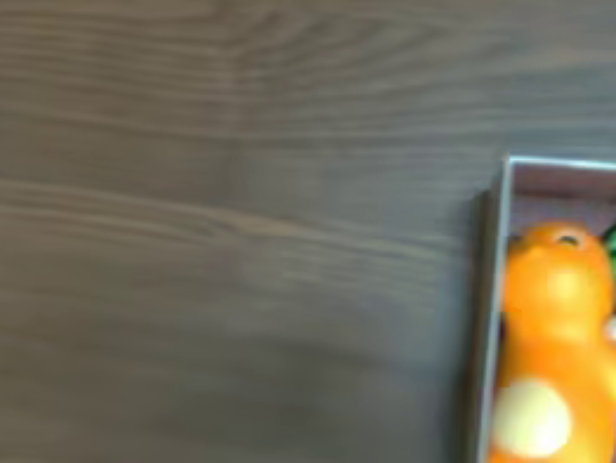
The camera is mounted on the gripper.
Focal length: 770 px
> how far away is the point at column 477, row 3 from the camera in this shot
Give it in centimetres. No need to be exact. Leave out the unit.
45
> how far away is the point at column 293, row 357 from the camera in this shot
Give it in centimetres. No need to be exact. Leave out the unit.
44
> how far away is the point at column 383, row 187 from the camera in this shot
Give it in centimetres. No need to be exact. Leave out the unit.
44
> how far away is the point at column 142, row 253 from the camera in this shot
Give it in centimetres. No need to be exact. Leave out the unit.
46
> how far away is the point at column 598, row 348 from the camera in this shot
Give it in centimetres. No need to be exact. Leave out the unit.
36
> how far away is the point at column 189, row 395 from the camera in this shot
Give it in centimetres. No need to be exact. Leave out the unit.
44
